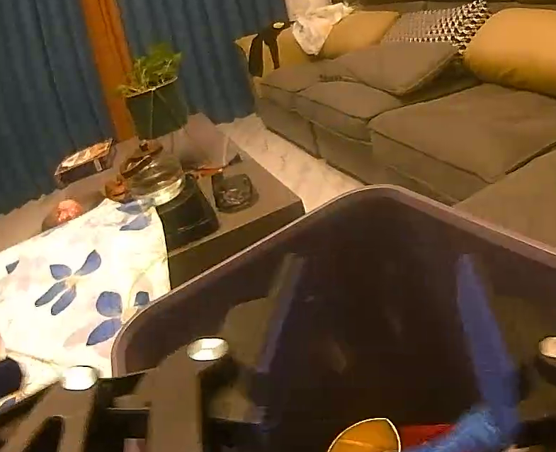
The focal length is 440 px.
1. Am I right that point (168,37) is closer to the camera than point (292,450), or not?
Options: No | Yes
No
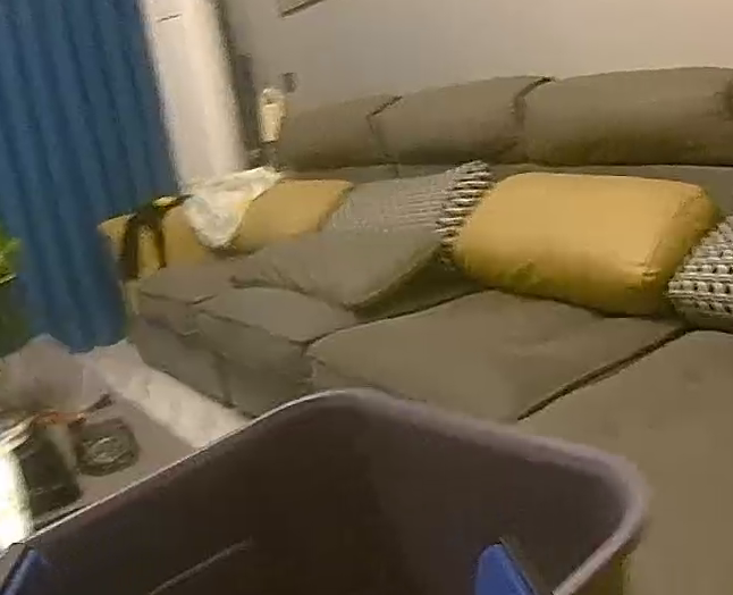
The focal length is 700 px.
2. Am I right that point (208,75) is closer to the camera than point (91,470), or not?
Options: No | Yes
No
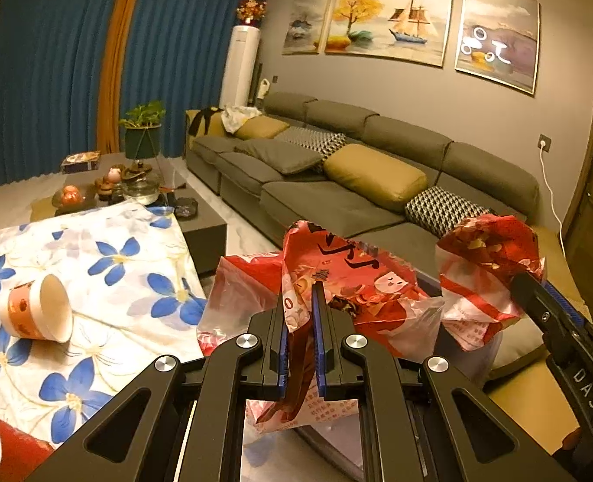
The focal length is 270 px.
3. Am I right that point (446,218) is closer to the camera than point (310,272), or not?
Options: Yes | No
No
